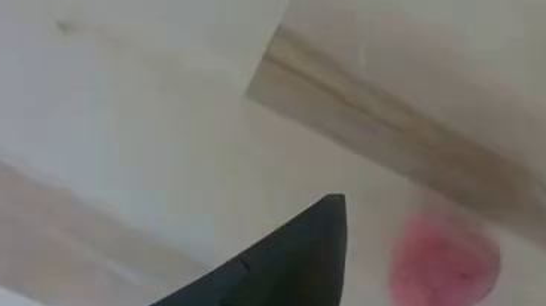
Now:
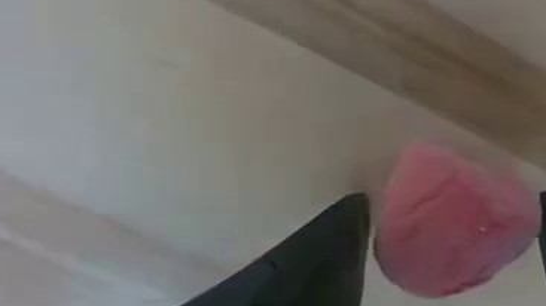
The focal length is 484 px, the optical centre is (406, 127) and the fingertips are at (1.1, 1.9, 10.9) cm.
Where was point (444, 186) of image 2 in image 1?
[434, 243]
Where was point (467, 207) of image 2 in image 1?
[451, 259]
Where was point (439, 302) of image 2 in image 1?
out of view
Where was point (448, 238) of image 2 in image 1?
[434, 281]
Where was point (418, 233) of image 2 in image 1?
[413, 276]
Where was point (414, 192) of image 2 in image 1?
[411, 246]
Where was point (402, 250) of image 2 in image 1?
[401, 288]
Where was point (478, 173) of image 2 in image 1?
[461, 234]
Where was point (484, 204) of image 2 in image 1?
[463, 257]
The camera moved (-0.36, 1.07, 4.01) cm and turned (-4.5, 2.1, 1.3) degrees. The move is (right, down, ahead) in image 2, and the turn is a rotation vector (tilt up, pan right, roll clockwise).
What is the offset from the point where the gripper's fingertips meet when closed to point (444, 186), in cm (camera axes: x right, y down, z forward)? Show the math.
In image 1: (434, 243)
Lens distortion: small
Without the rotation = (434, 243) rotated by (4.5, -2.1, -1.3) degrees = (418, 203)
Disparity in x = 418 - 444 = -26 px
Pixels from centre = 418 - 406 = 12 px
Depth = (focal length * move right - pixels from centre * move ahead) / disparity = (484 * (-0.36) - 12 * 4.01) / (-26) = (-174.24 - 48.12) / (-26) = -222.36 / (-26) = 8.6 cm
Right of the camera = (x - centre x) * depth / focal length = (444 - 406) * 8.6 / 484 = 0.7 cm
Down from the camera = (y - centre y) * depth / focal length = (186 - 127) * 8.6 / 484 = 1.0 cm
Offset = (right, down, depth) - fingertips = (0.7, 1.0, 8.6) - (1.1, 1.9, 10.9) = (-0.4, -0.9, -2.3) cm
Between the fingers? maybe
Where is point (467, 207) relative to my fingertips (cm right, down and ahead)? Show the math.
In image 1: (451, 259)
Lens distortion: small
Without the rotation = (451, 259) rotated by (4.5, -2.1, -1.3) degrees = (435, 218)
Disparity in x = 435 - 467 = -32 px
Pixels from centre = 435 - 406 = 29 px
Depth = (focal length * move right - pixels from centre * move ahead) / disparity = (484 * (-0.36) - 29 * 4.01) / (-32) = (-174.24 - 116.29) / (-32) = -290.53 / (-32) = 9.1 cm
Right of the camera = (x - centre x) * depth / focal length = (467 - 406) * 9.1 / 484 = 1.1 cm
Down from the camera = (y - centre y) * depth / focal length = (207 - 127) * 9.1 / 484 = 1.5 cm
Offset = (right, down, depth) - fingertips = (1.1, 1.5, 9.1) - (1.1, 1.9, 10.9) = (0.0, -0.4, -1.8) cm
Between the fingers? yes
